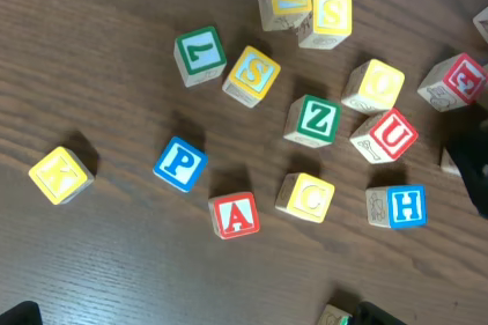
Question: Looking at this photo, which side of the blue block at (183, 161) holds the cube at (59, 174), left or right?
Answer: Left

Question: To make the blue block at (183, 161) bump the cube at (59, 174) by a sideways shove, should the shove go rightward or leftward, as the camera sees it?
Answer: Leftward

